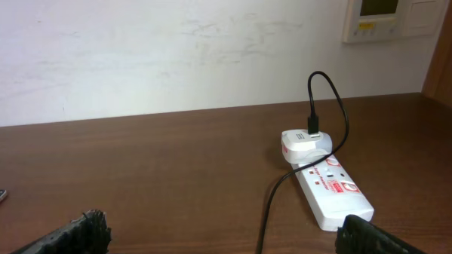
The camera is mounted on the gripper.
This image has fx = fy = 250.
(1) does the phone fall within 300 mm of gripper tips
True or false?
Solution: False
